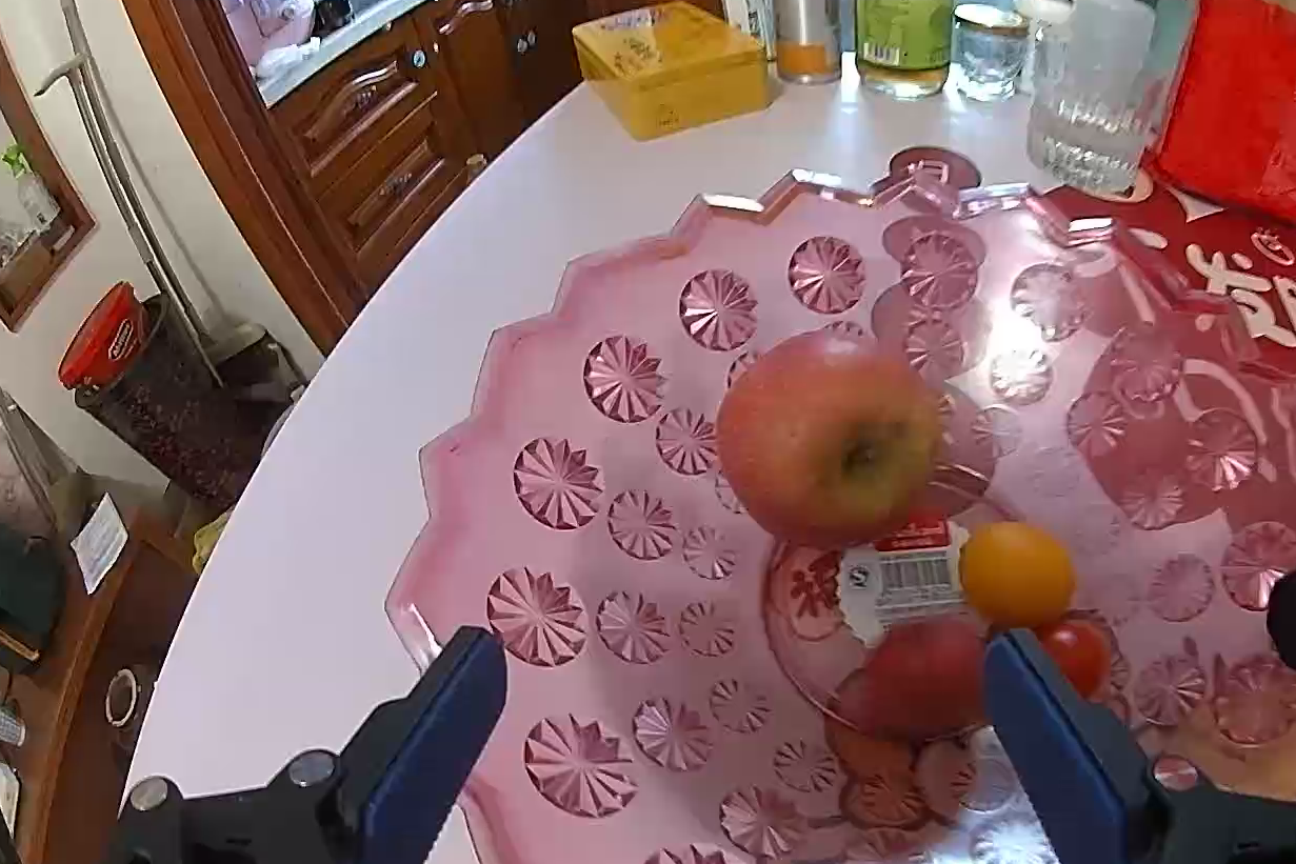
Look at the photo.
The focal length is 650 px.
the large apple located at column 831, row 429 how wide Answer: about 62 millimeters
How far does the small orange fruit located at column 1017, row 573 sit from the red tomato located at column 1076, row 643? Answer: about 27 millimeters
